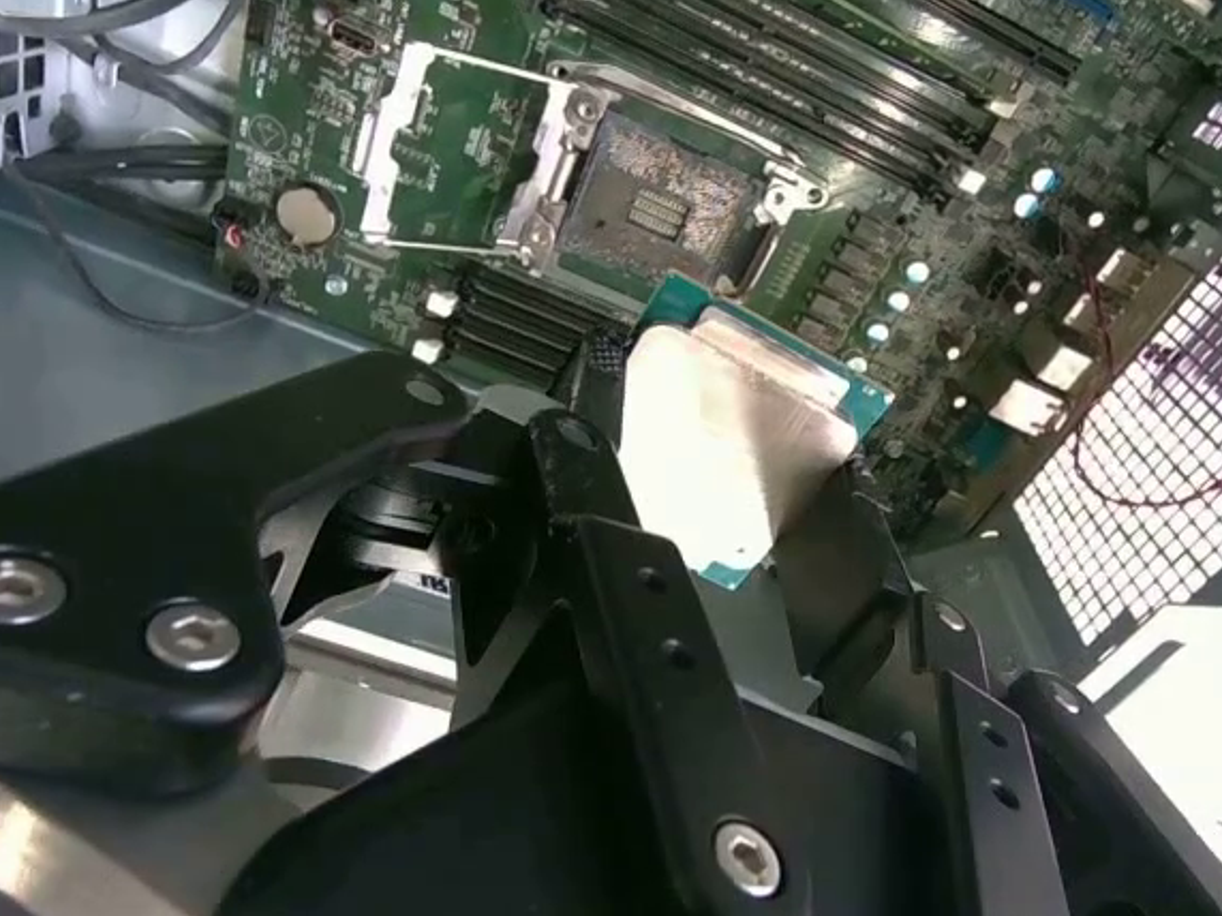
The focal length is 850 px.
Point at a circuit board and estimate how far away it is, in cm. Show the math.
Pixel: (895, 165)
Edge pixels: (223, 253), (1156, 253)
Apparent size = 1156 − 223 = 933 px
Actual size ≈ 33.2 cm
Depth = focal length × actual size ÷ apparent size = 850 × 33.2 ÷ 933 = 30.2 cm
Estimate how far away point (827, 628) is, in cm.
13.3
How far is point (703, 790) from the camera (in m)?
0.07
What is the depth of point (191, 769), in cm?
5.8
